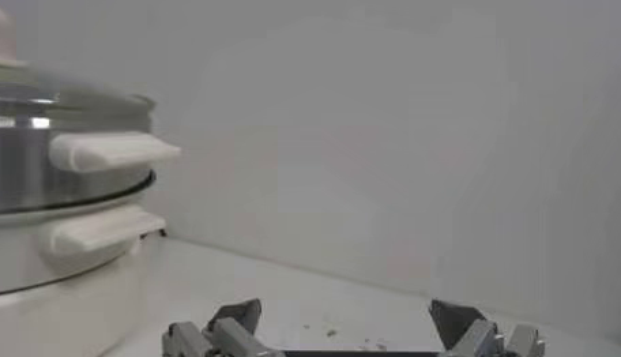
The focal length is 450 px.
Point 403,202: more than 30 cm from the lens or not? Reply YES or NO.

YES

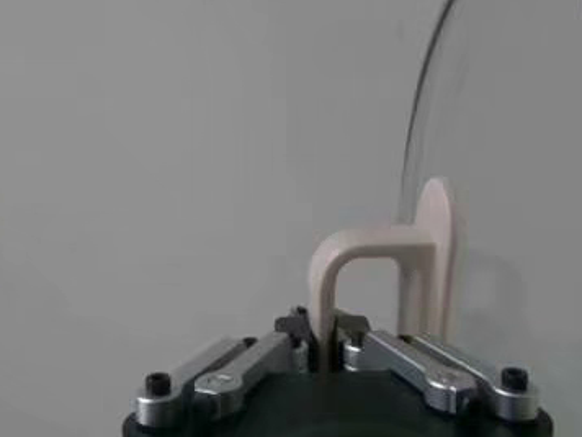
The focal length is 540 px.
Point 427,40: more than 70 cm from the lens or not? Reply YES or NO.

NO

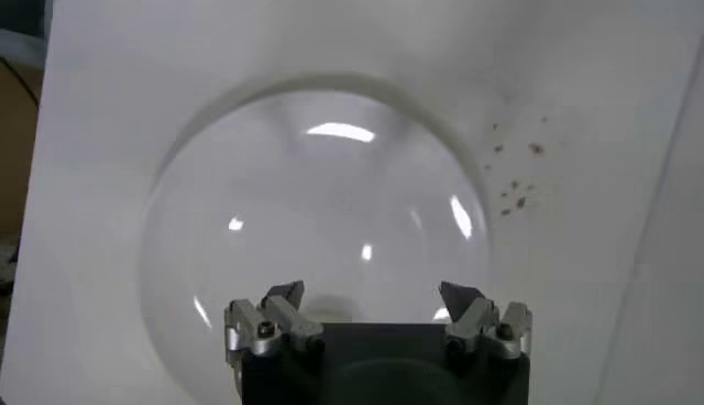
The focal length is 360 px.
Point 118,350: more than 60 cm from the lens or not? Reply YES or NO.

NO

